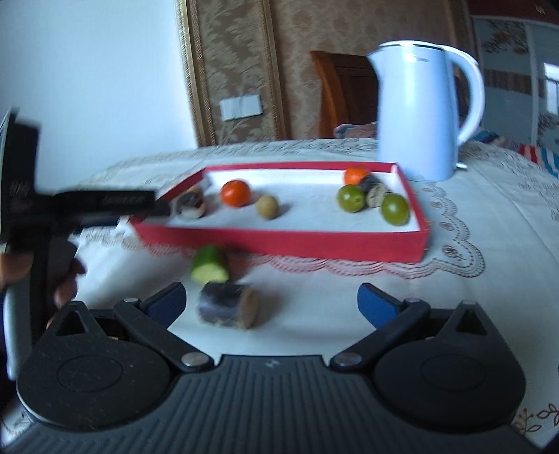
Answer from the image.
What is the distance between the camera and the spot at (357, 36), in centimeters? 119.9
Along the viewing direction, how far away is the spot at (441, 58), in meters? 0.282
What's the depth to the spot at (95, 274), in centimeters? 24.9
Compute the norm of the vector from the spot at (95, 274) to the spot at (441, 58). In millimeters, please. 568
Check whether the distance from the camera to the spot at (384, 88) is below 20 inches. yes
